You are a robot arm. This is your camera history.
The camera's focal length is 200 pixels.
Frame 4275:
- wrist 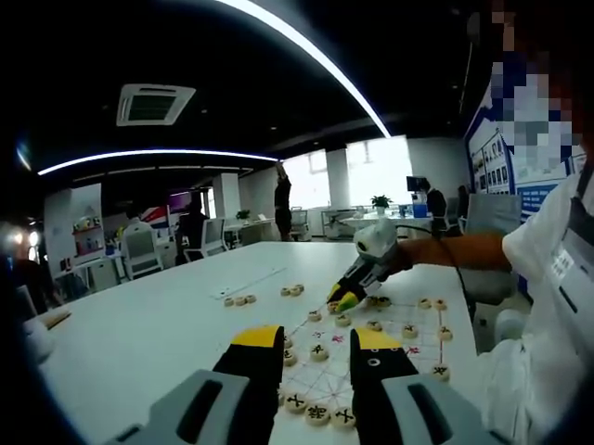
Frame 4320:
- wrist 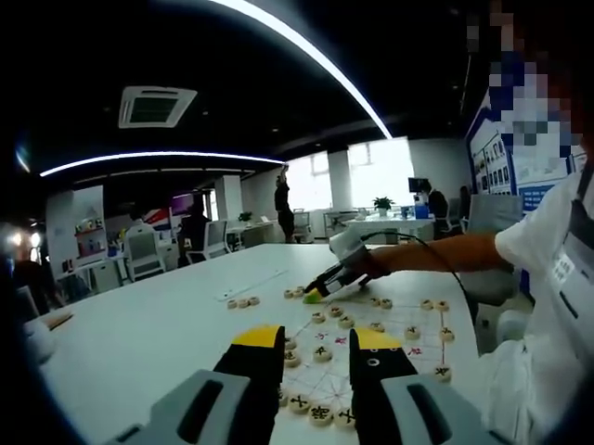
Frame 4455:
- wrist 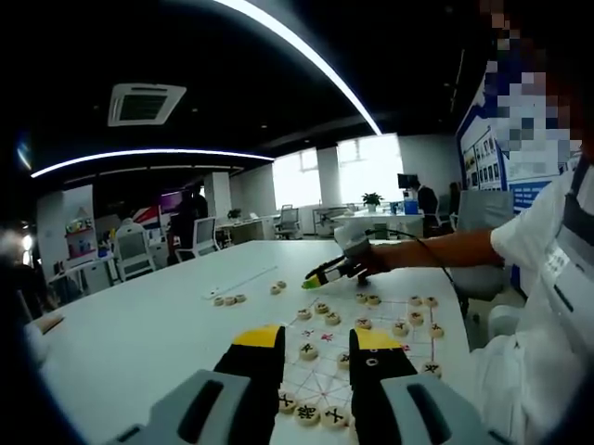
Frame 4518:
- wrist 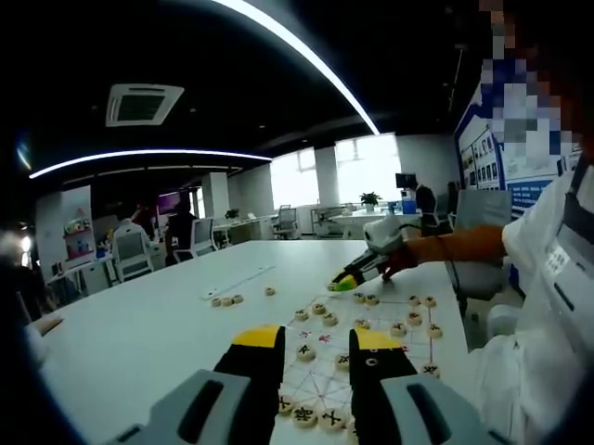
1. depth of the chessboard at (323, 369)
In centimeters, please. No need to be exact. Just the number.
22
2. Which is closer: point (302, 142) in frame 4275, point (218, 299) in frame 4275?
point (218, 299) in frame 4275
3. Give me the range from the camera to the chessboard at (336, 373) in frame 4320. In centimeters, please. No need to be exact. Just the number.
22
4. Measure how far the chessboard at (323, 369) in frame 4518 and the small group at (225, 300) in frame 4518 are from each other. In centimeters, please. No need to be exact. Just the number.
30
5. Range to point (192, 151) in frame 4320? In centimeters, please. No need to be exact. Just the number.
331
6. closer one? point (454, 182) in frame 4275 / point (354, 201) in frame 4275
point (454, 182) in frame 4275
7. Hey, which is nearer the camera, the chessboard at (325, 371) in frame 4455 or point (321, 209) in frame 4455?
chessboard at (325, 371) in frame 4455
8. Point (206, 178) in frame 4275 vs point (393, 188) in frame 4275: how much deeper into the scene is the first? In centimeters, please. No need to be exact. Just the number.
184
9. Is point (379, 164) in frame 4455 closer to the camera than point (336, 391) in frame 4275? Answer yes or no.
No.
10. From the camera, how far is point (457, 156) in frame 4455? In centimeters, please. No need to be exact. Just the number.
333
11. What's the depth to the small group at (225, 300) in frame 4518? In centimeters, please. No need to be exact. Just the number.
43
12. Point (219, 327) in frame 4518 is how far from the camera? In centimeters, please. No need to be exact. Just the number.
33
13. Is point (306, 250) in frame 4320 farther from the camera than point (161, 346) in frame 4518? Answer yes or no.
Yes.
